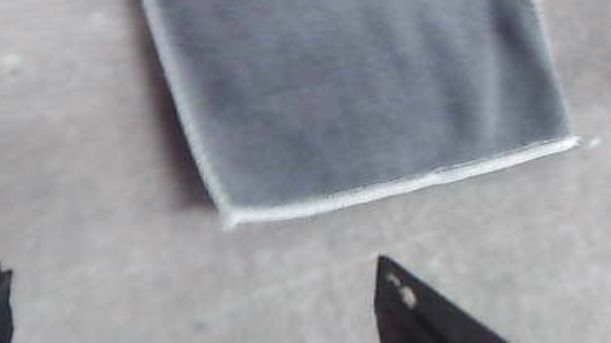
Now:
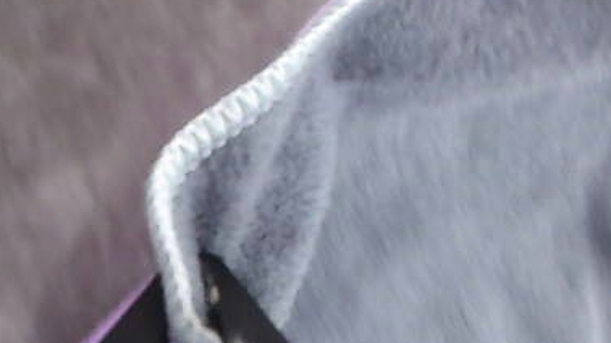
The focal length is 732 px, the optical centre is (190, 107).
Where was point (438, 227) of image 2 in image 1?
out of view
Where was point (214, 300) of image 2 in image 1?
on the gripper
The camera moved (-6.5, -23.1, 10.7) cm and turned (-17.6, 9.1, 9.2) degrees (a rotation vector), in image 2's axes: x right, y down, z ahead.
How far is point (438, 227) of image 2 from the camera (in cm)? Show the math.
In image 1: out of view, so can't triangulate
Estimated depth: about 23.4 cm
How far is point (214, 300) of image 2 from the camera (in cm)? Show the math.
In image 1: it moves with the camera, so can't triangulate
Estimated depth: about 11.0 cm
